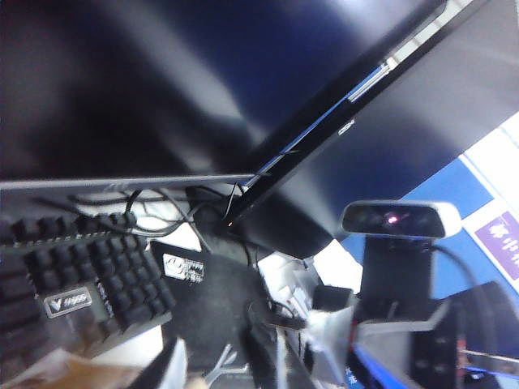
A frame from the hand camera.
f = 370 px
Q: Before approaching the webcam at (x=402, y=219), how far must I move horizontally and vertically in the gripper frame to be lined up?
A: 9.8 centimetres to the right, 5.3 centimetres down
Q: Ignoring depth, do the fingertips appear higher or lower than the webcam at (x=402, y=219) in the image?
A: lower
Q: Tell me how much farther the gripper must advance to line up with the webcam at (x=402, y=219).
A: 14.2 centimetres
